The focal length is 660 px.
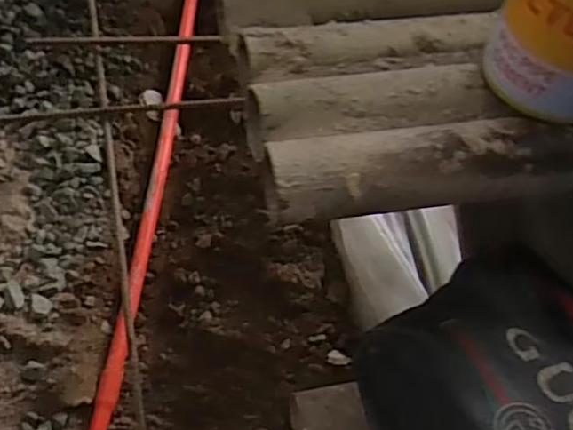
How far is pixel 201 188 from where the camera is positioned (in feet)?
3.015

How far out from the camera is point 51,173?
0.900 meters

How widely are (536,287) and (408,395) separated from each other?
16.6 cm

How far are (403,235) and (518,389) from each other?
17.73 inches

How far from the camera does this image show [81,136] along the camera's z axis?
95.2cm

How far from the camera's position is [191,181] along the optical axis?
93.0 centimetres

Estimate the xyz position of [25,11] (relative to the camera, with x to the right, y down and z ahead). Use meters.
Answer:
(-0.426, -0.328, 1.083)

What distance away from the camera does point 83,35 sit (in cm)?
105.2

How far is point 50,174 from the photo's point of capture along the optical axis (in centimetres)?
90.0

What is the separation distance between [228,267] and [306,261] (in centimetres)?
10.7

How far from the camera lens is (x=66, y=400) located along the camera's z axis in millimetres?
731

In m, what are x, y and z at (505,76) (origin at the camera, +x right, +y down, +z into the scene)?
(0.125, -0.079, 0.387)

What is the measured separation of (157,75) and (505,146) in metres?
0.794

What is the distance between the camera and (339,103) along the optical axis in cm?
39.5

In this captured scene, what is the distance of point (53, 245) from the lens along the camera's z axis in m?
0.843

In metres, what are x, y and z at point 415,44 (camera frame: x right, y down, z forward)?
(0.082, -0.108, 0.432)

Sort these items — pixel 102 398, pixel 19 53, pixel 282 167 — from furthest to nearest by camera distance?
pixel 19 53 → pixel 102 398 → pixel 282 167

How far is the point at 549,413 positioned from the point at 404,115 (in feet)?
0.631

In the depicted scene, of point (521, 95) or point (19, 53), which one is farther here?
point (19, 53)

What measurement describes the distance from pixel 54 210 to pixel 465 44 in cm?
61.6

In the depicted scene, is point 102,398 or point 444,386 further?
point 102,398

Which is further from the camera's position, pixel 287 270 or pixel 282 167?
pixel 287 270

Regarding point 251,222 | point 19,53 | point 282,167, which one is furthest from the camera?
point 19,53
